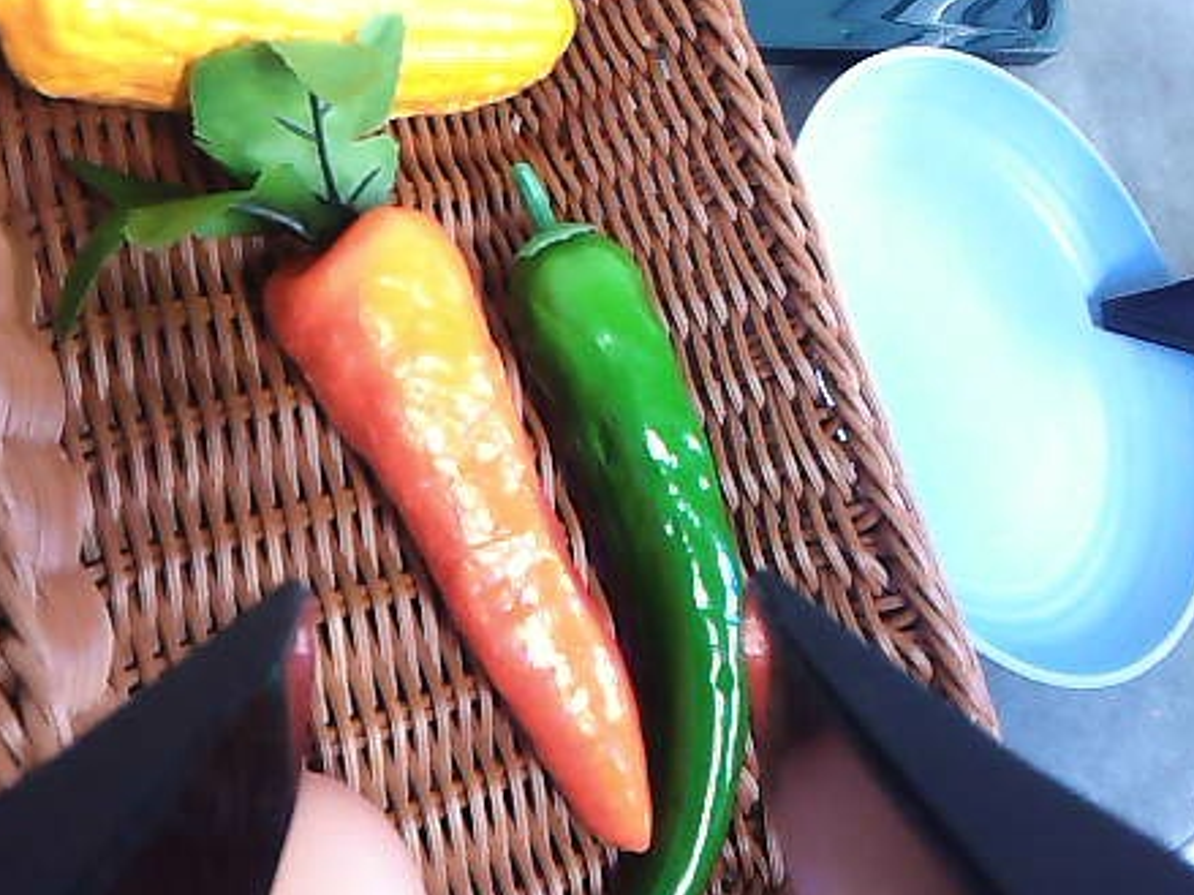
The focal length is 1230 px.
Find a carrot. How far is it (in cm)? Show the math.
Position in the image: (376, 314)
Edges: (335, 242), (641, 734)
Size in pixels = √((641 − 335)² + (734 − 242)²) = 579 px
True size ≈ 12.2 cm
Distance from the camera = focal length × true size ÷ size in pixels = 1230 × 12.2 ÷ 579 = 25.9 cm
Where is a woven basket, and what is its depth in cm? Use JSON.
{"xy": [115, 482], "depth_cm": 23.5}
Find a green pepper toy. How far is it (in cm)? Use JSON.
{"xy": [594, 333], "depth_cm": 27.3}
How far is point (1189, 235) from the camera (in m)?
0.51
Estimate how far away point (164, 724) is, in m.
0.09
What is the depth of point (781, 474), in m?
0.28
